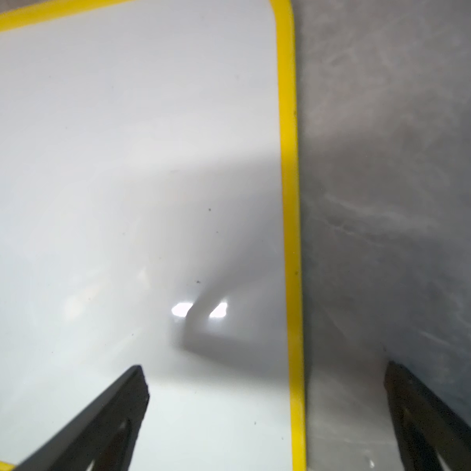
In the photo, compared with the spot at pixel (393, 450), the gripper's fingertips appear higher.
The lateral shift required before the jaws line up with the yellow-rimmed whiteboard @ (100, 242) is 0.07 meters left.
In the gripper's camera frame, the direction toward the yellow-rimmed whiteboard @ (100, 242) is up.
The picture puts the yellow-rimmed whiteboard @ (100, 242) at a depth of 0.12 meters.
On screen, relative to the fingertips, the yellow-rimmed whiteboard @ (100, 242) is higher.
